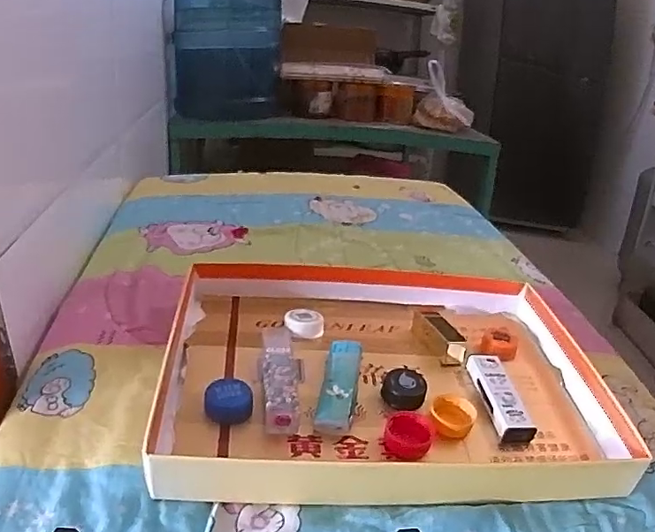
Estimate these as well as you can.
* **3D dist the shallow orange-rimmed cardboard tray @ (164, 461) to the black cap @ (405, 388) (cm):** 16
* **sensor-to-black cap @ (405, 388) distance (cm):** 34
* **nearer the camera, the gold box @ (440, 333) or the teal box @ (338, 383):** teal box
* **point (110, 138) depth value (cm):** 67
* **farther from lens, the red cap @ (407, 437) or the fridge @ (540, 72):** fridge
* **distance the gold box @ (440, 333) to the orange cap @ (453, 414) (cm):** 7
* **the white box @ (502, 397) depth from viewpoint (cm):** 35
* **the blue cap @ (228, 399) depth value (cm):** 31
